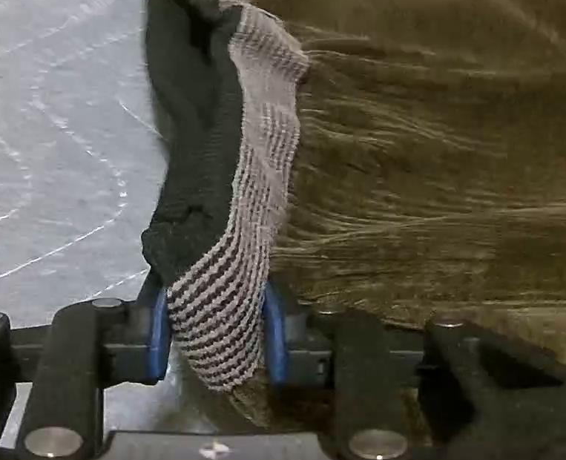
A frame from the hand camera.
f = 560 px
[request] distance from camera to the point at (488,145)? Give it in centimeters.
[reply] ~27.0 cm
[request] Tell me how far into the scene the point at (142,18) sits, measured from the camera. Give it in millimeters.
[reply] ~338 mm
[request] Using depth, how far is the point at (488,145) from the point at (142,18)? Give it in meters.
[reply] ~0.234 m
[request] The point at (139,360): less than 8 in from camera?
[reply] yes
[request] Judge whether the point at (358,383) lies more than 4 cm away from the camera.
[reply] yes
